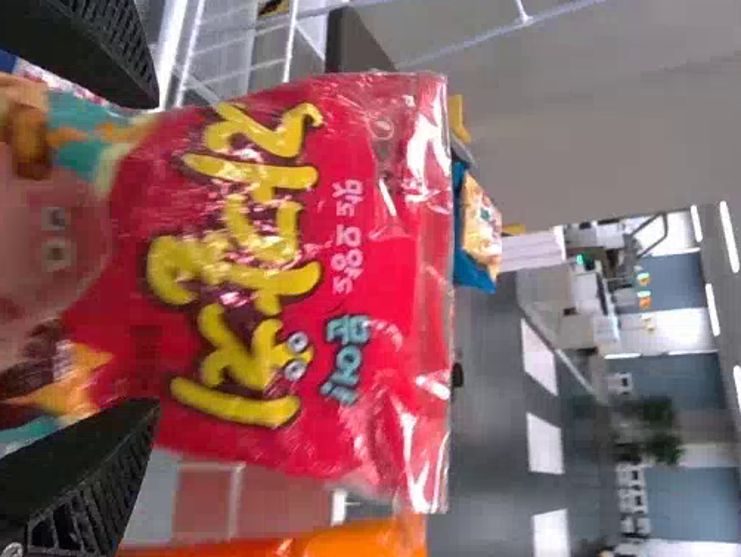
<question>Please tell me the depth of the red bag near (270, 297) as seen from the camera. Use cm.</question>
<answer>19</answer>
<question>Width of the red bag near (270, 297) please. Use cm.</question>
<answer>13</answer>
